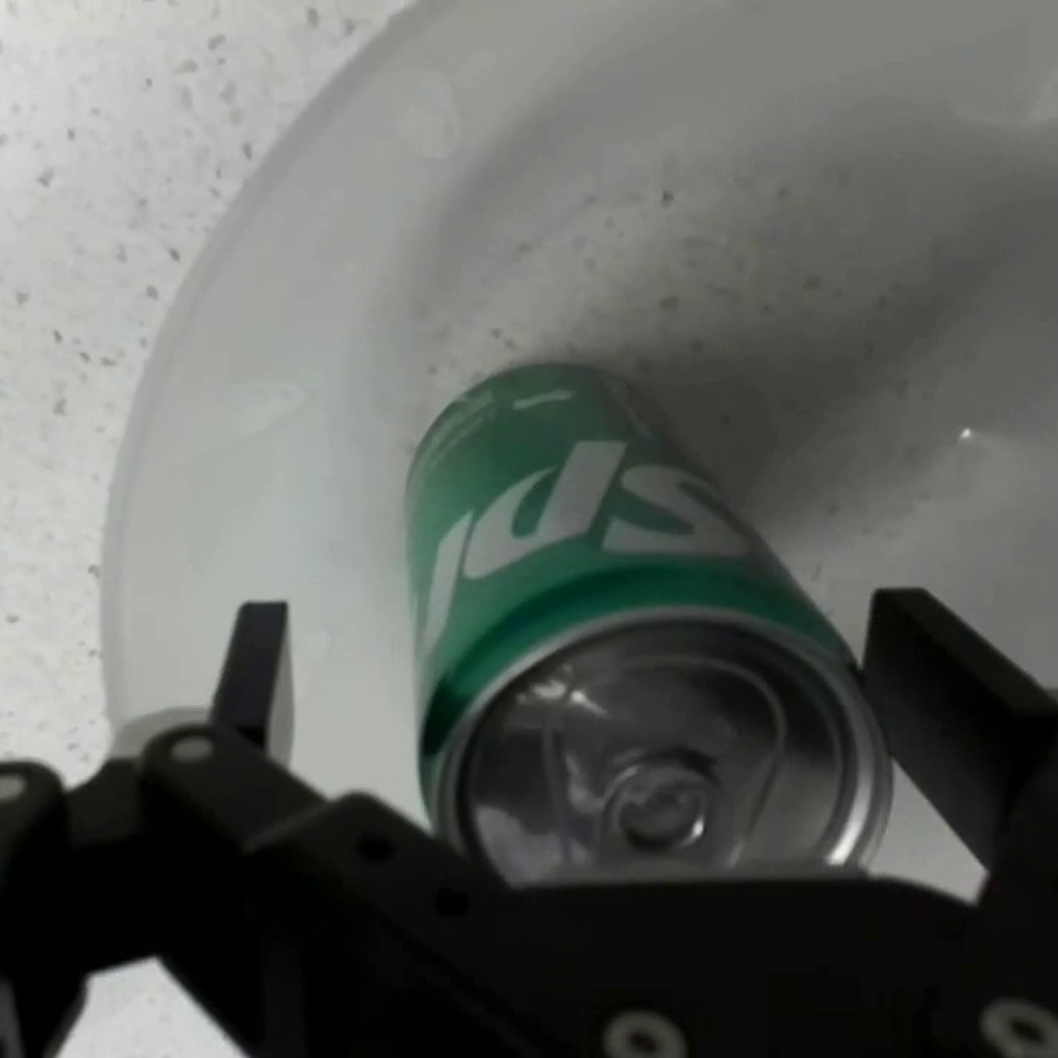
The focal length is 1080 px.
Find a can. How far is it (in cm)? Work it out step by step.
Pixel: (651, 739)
Edge pixels: (416, 630), (817, 609)
Apparent span = √((817 - 416)² + (630 - 609)²) = 402 px
True span ≈ 4.9 cm
Depth = focal length · true span / apparent span = 1080 · 4.9 / 402 = 13.2 cm
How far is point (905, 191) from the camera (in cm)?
19.8
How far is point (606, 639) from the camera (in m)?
0.122
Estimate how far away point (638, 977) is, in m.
0.077
